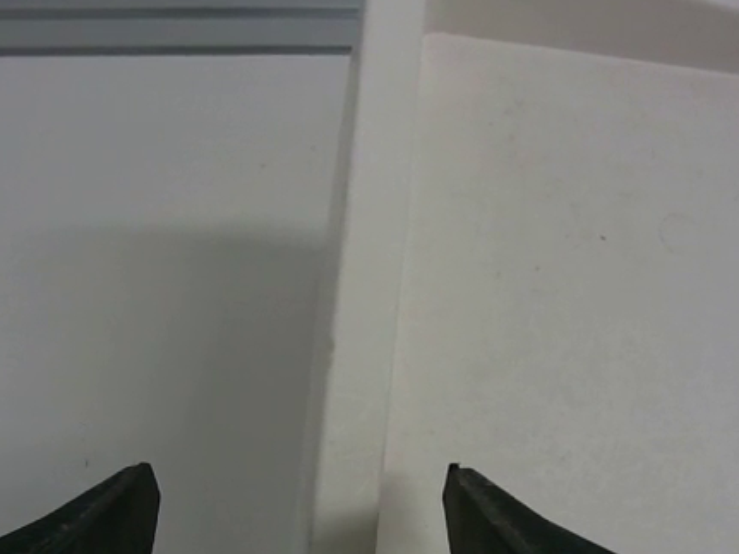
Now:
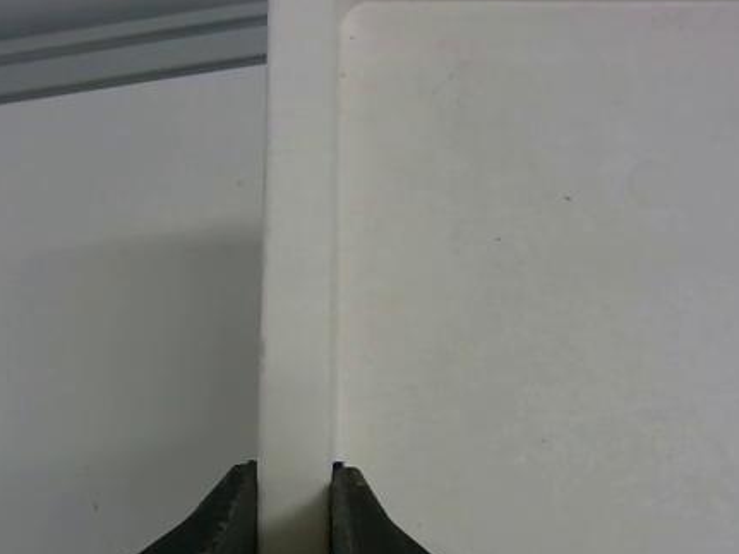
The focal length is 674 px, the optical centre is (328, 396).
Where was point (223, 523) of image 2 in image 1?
on the gripper
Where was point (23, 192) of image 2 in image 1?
[48, 147]
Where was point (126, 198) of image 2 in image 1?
[151, 165]
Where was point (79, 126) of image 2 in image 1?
[113, 89]
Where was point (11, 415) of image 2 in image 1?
[11, 365]
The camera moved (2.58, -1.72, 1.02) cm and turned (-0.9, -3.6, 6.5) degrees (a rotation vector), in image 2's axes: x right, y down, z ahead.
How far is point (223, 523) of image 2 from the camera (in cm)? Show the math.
In image 1: it moves with the camera, so can't triangulate
Depth ≈ 10.6 cm
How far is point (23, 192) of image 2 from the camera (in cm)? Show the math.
In image 1: (48, 147)
Lens distortion: small
Corrected for the turn = (48, 147) rotated by (0.9, 3.6, -6.5) degrees = (69, 172)
Disparity in x = 69 - 23 = 46 px
Pixels from centre = 69 - 328 = -259 px
Depth = (focal length × move right - pixels from centre × move ahead) / disparity = (674 × 2.58 - (-259) × 1.02) / 46 = (1738.92 - (-264.18)) / 46 = 2003.1 / 46 = 43.5 cm
